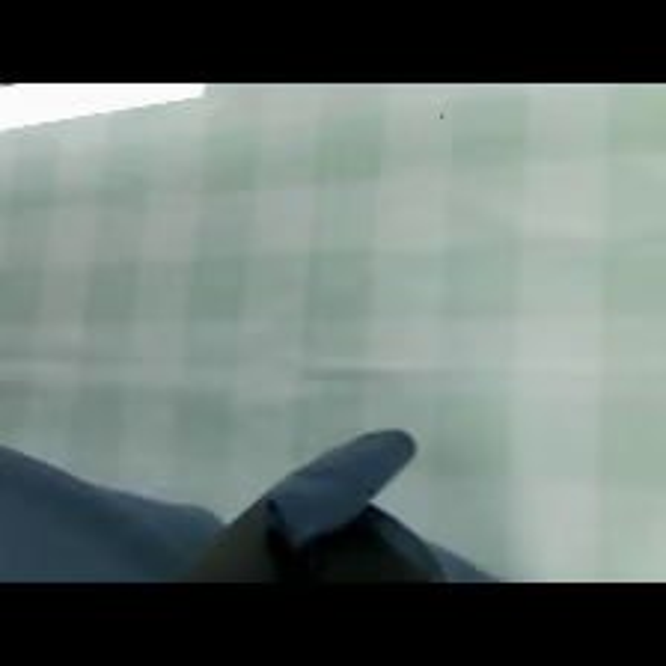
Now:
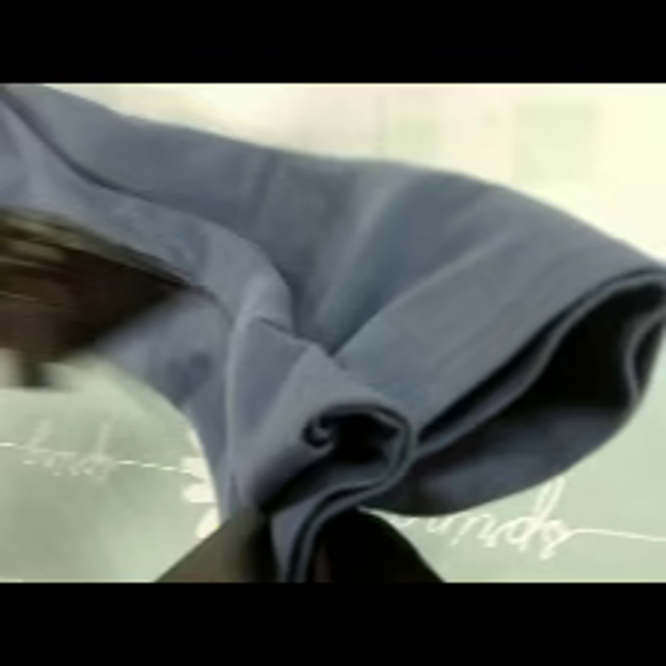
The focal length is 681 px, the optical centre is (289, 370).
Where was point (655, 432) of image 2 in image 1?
out of view
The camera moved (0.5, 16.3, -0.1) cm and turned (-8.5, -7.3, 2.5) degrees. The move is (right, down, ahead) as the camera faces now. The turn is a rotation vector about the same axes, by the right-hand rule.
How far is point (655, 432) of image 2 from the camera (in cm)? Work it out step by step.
In image 1: out of view, so can't triangulate
Depth ≈ 32.9 cm
